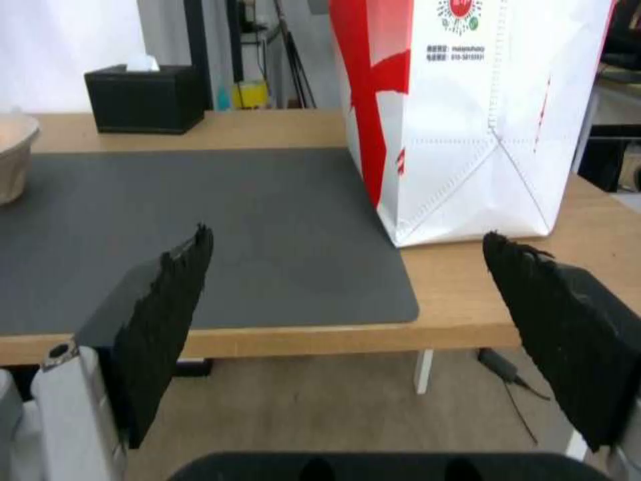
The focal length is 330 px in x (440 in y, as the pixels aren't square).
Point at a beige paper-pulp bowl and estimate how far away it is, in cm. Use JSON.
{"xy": [12, 156], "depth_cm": 42.5}
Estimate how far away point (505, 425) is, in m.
1.160
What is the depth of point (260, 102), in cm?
107.2
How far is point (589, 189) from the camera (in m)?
0.497
